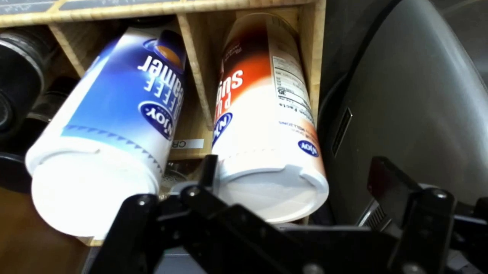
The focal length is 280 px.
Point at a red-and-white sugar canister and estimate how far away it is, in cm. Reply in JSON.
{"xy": [267, 95], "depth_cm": 18.4}
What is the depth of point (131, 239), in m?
0.086
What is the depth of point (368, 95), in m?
0.255
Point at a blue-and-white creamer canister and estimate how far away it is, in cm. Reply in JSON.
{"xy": [118, 95], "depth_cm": 17.5}
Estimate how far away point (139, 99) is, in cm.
18.1
